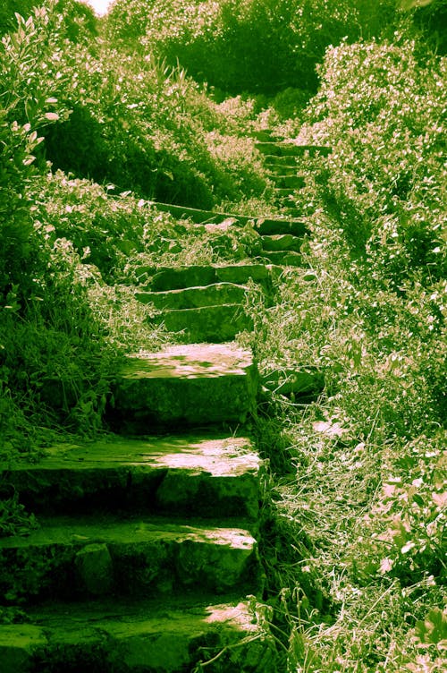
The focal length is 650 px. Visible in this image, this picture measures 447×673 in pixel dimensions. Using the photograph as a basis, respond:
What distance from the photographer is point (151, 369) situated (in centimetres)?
381

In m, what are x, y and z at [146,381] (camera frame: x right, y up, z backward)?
(-0.43, -0.25, -3.58)

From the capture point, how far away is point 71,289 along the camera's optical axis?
14.3 ft

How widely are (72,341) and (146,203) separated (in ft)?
9.87

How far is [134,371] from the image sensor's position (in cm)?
375

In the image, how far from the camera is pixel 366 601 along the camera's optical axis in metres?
2.69

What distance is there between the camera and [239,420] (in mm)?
3623

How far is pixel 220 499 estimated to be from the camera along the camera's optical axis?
2951 millimetres

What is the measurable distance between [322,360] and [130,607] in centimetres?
211

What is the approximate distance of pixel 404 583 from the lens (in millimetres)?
2734

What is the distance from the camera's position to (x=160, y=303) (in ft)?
16.8

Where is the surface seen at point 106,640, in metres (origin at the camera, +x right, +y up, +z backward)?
(-0.40, -1.05, -2.24)

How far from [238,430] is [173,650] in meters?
1.49

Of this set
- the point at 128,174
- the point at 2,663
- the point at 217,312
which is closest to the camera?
the point at 2,663

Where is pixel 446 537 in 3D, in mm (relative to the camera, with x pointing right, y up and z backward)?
(879, -791, -2549)

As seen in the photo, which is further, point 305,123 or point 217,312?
point 305,123

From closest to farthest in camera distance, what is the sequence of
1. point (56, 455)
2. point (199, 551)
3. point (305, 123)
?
1. point (199, 551)
2. point (56, 455)
3. point (305, 123)

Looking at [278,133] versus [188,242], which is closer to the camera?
[188,242]

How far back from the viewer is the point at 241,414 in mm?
3617

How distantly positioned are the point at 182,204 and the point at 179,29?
29.1ft

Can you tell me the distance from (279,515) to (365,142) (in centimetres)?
332

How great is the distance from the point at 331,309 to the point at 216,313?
2.84 feet

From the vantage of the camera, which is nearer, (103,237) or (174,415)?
(174,415)
